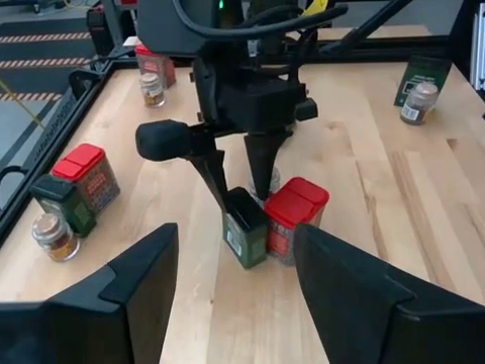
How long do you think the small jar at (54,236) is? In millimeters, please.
66

